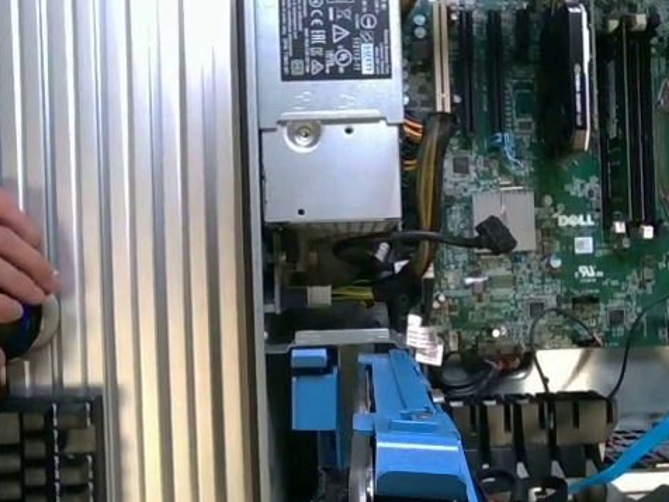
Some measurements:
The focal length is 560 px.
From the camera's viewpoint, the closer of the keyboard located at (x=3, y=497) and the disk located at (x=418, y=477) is the disk.
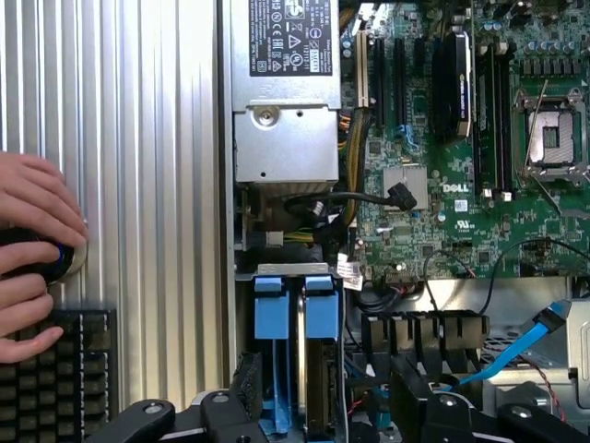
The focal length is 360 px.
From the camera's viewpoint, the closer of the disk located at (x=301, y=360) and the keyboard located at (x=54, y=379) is the disk.
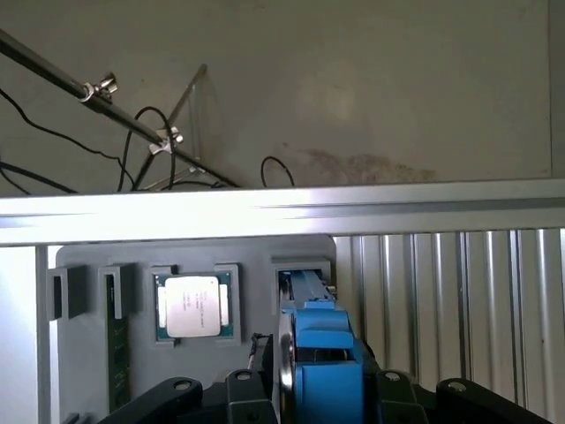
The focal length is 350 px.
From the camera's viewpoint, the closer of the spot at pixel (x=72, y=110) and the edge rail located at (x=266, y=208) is the edge rail located at (x=266, y=208).
